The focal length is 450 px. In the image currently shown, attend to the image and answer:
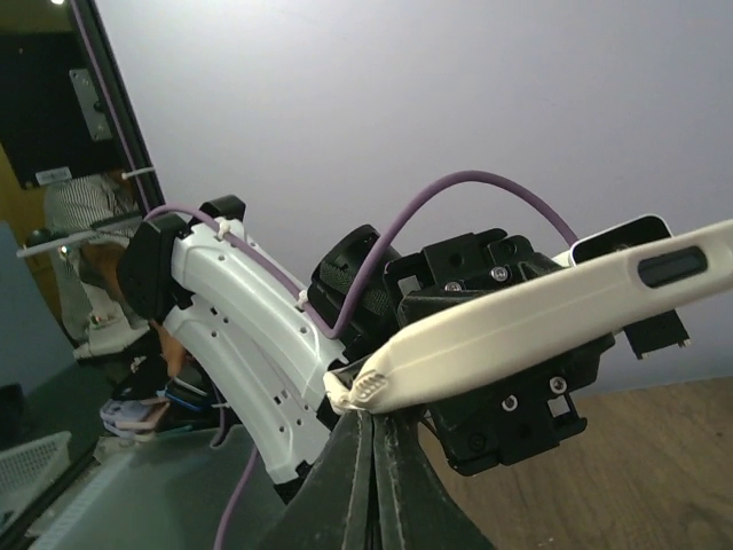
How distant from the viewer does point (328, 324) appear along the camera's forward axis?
322 millimetres

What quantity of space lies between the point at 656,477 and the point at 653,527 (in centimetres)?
7.1

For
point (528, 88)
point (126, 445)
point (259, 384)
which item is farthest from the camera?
point (126, 445)

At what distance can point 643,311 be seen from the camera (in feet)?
0.29

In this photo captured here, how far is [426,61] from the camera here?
1.956ft

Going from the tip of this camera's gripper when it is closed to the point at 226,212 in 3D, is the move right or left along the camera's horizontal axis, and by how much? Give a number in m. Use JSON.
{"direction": "left", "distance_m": 0.126}

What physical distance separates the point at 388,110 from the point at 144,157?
377 millimetres

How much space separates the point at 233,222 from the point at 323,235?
306 millimetres

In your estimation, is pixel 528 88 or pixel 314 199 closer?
pixel 528 88

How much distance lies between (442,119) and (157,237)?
1.374 ft

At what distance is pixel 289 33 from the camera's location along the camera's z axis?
60.4 cm

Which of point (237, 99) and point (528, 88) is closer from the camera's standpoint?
point (528, 88)

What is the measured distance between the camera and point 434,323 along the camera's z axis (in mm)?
87

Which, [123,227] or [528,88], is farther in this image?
[123,227]

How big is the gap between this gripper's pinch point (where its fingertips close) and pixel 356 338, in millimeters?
206

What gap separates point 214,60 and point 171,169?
0.579 ft

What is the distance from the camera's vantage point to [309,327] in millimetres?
337

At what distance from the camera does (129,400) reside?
830mm

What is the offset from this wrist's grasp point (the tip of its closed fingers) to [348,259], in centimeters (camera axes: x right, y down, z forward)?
(-1.1, -4.4, 18.7)

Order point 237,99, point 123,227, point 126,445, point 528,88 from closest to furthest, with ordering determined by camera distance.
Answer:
point 528,88
point 237,99
point 126,445
point 123,227

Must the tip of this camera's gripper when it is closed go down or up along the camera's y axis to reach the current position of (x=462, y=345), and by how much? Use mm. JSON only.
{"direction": "up", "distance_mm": 21}

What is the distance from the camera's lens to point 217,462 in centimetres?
70.3

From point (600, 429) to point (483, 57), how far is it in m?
0.52

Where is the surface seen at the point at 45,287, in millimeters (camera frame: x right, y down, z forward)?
(-2367, 89, 3280)

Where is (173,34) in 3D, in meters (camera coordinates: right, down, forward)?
(-0.268, -0.338, 0.622)

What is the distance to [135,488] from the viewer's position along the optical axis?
0.68 meters

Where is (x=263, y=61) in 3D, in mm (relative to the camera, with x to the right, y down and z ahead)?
(-140, -299, 621)
